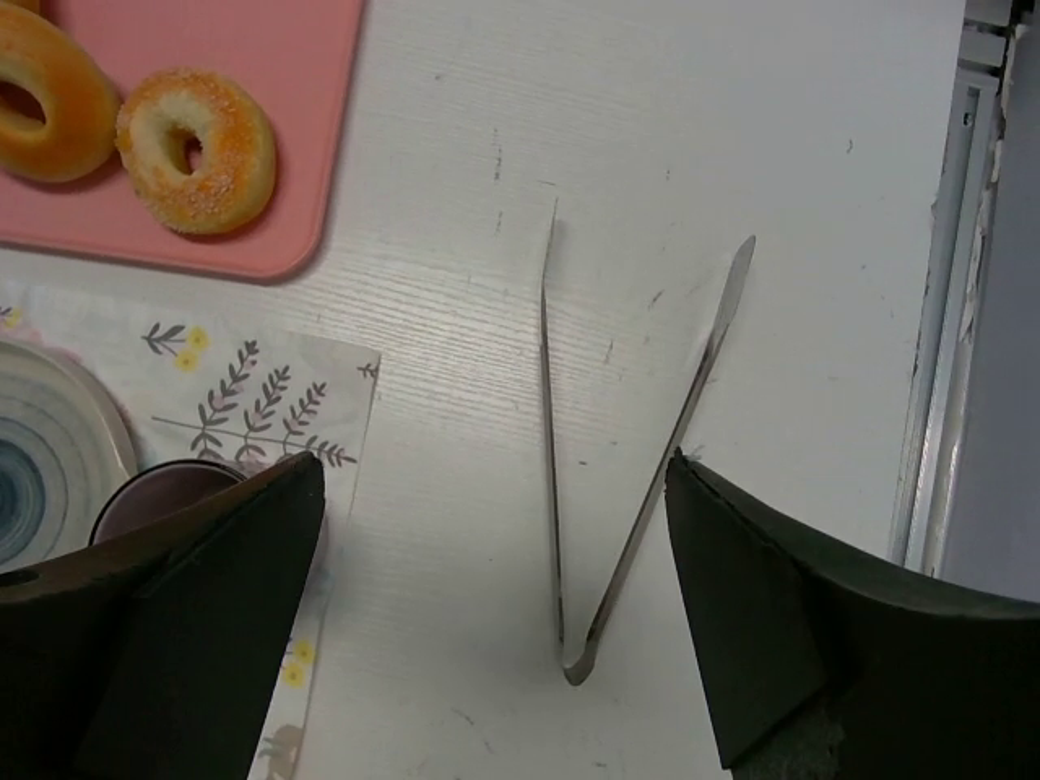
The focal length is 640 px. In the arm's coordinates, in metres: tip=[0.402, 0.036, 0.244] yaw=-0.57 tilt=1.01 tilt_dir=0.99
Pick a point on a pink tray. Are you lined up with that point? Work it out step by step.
Pink tray: pixel (286, 49)
Where the gripper would land if lowered straight down: (502, 475)
Error right in the image ~ -0.136 m
Error up in the image ~ 0.261 m
Image right, in the arm's axes = (cos(yaw), sin(yaw)) = (cos(-0.57), sin(-0.57)) = (0.842, -0.540)
Image up, in the arm's axes = (-sin(yaw), cos(yaw)) = (0.540, 0.842)
Move = error right * image right + error up * image up = -0.136 * (0.842, -0.540) + 0.261 * (0.540, 0.842) = (0.026, 0.293) m
New position = tip + move = (0.402, 0.036) + (0.026, 0.293) = (0.428, 0.329) m
Distance to move = sqrt(0.026**2 + 0.293**2) = 0.294 m
Lined up (within 0.02 m)? 0.294 >= 0.02, so no
